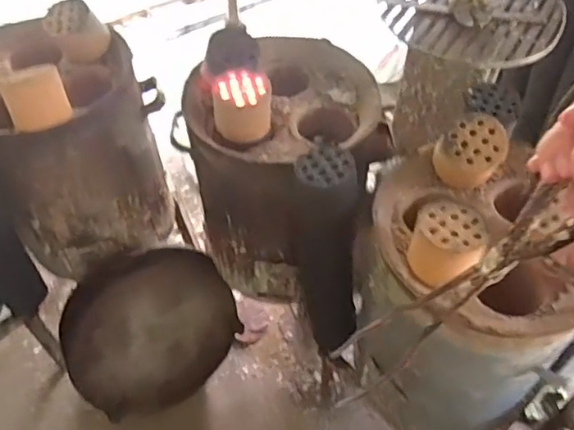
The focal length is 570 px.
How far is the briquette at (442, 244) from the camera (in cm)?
80.3
